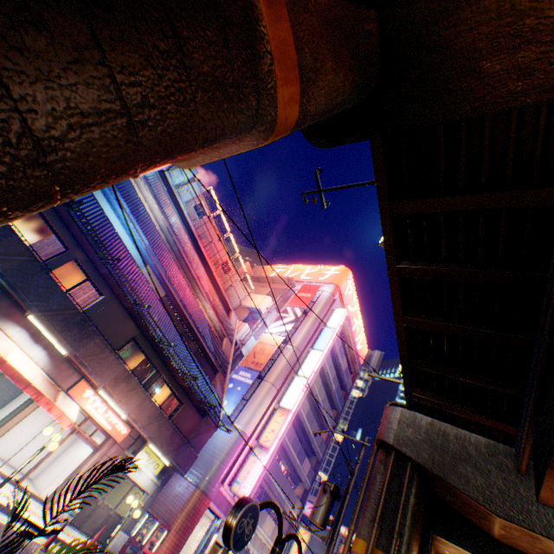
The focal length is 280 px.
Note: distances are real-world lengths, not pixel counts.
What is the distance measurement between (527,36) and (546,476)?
9.21 m

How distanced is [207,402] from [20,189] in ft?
58.7

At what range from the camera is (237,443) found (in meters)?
21.1

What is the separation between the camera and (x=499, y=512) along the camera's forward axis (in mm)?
7285

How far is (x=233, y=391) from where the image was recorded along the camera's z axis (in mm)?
23812

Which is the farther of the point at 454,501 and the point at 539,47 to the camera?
the point at 454,501

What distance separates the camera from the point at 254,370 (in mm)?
25094

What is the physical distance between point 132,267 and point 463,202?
549 inches

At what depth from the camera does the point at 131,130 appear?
123 centimetres

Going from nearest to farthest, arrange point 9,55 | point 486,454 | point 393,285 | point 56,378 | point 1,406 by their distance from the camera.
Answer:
point 9,55
point 393,285
point 486,454
point 56,378
point 1,406

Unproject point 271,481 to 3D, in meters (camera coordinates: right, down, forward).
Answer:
(-0.49, 17.96, 24.30)

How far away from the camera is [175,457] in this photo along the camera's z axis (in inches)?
611

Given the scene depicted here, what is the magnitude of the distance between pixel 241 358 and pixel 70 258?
19303 mm

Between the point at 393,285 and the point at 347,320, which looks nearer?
the point at 393,285

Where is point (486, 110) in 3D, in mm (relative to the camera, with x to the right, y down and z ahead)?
(2426, -1934, 3215)

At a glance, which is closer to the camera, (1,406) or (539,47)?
(539,47)

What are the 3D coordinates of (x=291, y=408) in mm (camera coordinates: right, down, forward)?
(1226, 11259, 23781)

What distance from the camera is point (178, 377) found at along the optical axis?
16438 millimetres

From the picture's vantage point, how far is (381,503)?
8398 millimetres

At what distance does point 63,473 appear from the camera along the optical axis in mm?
13672

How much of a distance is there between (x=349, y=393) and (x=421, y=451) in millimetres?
31555

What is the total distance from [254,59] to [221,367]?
838 inches

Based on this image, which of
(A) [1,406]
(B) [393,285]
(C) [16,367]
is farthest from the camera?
(A) [1,406]
